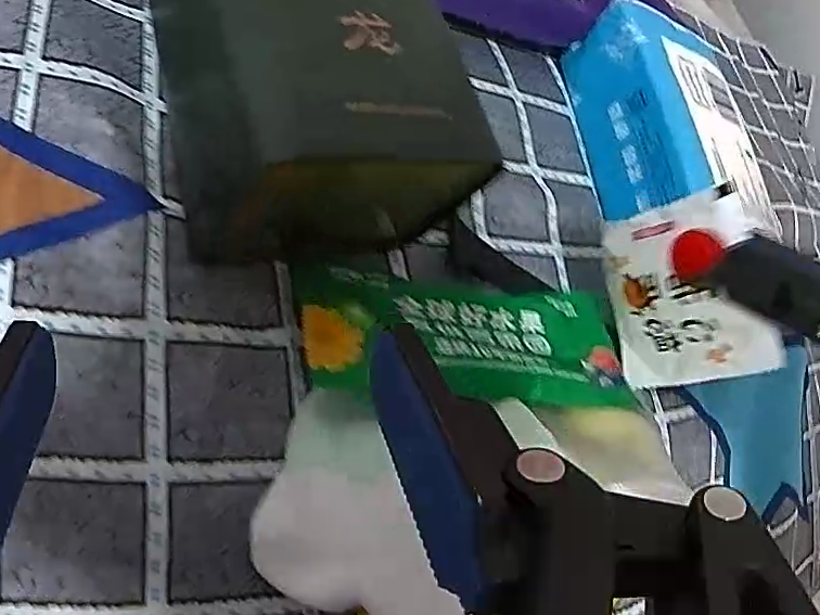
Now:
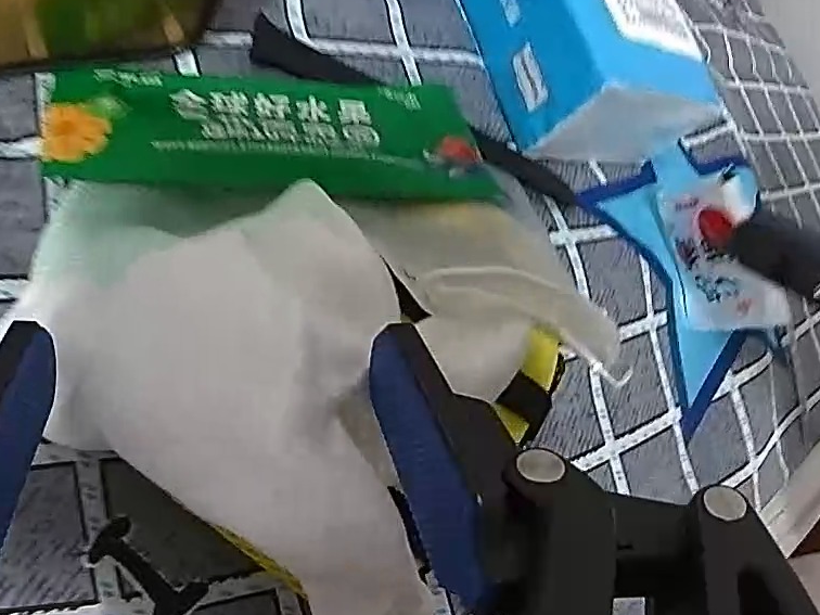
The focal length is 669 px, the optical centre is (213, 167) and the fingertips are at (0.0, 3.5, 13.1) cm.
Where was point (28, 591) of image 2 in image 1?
out of view
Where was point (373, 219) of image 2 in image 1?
[552, 427]
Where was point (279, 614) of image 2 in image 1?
out of view
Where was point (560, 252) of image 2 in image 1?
[659, 435]
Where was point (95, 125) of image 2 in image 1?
[351, 335]
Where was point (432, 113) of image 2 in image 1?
[585, 321]
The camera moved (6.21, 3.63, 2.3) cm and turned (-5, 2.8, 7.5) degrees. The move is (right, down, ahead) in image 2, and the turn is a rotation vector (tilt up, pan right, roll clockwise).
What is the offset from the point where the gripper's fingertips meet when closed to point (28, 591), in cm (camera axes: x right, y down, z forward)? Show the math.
Same point in image 1: out of view, so can't triangulate
Depth ~ 12.1 cm
Right of the camera ~ -4.0 cm
Down from the camera ~ 9.3 cm
Offset = (right, down, depth) - fingertips = (-4.0, 9.3, 12.1) - (0.0, 3.5, 13.1) = (-4.0, 5.8, -1.0) cm
Would closing now pinch that exact spot? no
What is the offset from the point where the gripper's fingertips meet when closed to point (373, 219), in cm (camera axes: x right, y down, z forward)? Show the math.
Same point in image 1: (552, 427)
Lens distortion: too large to triangulate
Depth ~ 15.8 cm
Right of the camera = (x - centre x) * depth / focal length = (373 - 213) * 15.8 / 669 = 3.8 cm
Down from the camera = (y - centre y) * depth / focal length = (219 - 167) * 15.8 / 669 = 1.2 cm
Offset = (right, down, depth) - fingertips = (3.8, 1.2, 15.8) - (0.0, 3.5, 13.1) = (3.8, -2.3, 2.7) cm
Would closing now pinch that exact spot? no
